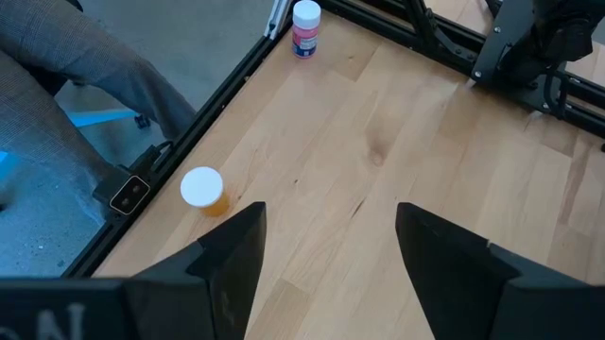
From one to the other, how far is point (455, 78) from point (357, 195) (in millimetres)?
264

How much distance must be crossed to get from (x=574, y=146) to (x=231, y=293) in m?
0.574

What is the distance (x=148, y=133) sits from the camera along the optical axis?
1176 mm

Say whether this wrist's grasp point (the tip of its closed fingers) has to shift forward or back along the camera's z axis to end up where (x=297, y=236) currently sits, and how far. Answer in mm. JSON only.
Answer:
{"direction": "forward", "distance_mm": 275}

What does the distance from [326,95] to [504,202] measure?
29.1 centimetres

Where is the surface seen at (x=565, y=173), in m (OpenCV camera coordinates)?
(0.383, 0.006, 0.435)

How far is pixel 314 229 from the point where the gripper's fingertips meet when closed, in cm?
28.5

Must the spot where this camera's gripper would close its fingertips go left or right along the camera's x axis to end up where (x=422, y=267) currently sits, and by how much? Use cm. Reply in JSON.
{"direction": "right", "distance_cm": 2.4}

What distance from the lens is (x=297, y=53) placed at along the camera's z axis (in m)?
0.488

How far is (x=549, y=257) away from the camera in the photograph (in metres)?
0.388

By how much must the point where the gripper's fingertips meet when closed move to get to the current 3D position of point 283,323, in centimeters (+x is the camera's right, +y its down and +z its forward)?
(-3.0, 15.7, 23.6)

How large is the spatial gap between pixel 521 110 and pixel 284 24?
1.329ft

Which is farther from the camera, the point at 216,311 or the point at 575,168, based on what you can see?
the point at 575,168

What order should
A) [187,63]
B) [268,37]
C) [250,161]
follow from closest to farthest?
[250,161] < [268,37] < [187,63]

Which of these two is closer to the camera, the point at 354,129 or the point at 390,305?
the point at 390,305

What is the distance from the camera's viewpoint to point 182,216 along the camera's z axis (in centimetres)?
38.8

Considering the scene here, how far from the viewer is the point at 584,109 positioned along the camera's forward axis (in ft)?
1.486

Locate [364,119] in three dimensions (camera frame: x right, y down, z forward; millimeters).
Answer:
(95, -74, 453)

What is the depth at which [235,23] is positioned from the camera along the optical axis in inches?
60.03

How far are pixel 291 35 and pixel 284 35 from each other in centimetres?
1.3

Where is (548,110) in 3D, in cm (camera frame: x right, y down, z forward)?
(36.6, -8.6, 44.4)

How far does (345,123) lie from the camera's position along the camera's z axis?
17.71 inches

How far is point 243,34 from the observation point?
4.913ft

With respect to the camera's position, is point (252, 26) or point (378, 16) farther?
point (252, 26)

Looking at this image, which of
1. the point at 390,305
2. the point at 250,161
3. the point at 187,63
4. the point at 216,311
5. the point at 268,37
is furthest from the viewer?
the point at 187,63

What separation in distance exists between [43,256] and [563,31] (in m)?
1.438

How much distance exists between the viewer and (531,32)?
41.6 cm
